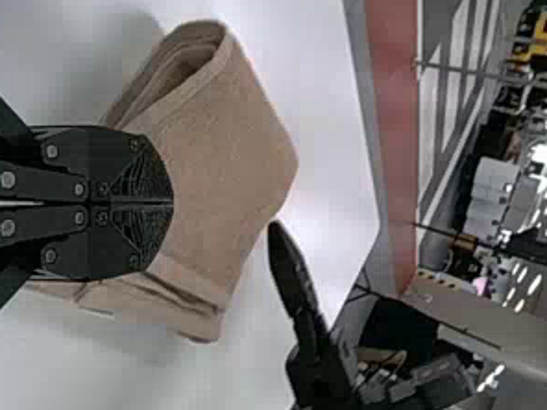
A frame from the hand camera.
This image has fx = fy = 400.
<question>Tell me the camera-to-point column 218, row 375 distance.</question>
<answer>Approximately 1.6 feet.</answer>
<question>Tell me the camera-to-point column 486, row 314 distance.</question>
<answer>Approximately 18.0 feet.</answer>
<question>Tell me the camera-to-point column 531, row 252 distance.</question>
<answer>Approximately 12.8 feet.</answer>
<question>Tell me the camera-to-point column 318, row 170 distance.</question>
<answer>Approximately 1.8 feet.</answer>
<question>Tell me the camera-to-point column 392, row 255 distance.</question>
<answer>Approximately 15.4 feet.</answer>
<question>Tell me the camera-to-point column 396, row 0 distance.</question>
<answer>Approximately 8.5 feet.</answer>
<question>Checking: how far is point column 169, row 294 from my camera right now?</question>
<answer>Approximately 1.0 feet.</answer>
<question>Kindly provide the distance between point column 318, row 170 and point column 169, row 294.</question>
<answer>Approximately 1.0 feet.</answer>
